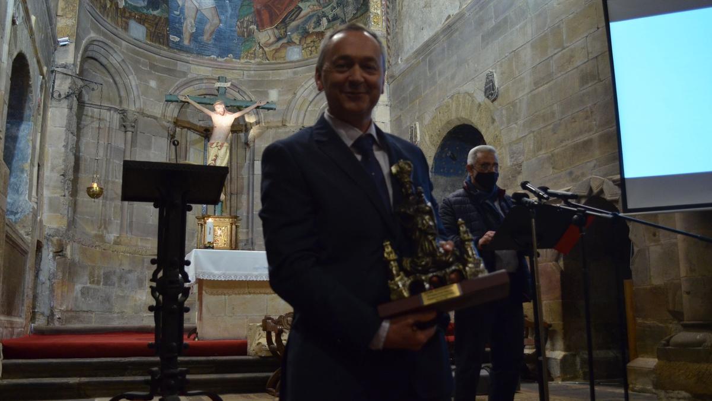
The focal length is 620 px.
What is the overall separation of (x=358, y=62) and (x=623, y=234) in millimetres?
6593

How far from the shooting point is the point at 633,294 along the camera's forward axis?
225 inches

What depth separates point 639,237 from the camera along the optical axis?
223 inches

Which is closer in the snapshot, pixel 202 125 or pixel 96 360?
pixel 96 360

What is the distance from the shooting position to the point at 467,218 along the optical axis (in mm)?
3342

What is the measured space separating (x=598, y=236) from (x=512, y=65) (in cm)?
234

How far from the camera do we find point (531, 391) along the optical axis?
206 inches

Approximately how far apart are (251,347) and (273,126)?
7.66 m

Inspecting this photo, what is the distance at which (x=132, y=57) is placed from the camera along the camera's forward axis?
11.5m

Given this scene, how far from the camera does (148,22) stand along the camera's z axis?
39.0 ft

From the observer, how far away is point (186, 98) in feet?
34.8

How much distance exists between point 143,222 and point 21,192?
392cm

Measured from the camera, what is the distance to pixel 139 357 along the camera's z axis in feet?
17.0

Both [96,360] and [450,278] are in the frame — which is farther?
[96,360]

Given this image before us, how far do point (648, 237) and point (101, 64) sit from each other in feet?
31.0

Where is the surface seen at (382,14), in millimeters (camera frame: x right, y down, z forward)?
(472, -3318, 11078)

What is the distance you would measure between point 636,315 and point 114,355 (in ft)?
15.1

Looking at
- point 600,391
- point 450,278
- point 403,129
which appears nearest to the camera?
point 450,278

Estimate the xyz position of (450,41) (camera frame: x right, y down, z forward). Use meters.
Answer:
(1.39, -2.32, 9.08)

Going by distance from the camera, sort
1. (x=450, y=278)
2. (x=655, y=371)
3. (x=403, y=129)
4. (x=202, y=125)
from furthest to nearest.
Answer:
(x=202, y=125) > (x=403, y=129) > (x=655, y=371) > (x=450, y=278)

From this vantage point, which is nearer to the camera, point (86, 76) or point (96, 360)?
point (96, 360)

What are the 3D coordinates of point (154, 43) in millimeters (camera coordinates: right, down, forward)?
(-3906, -3049, 12023)

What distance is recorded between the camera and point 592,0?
6.49m
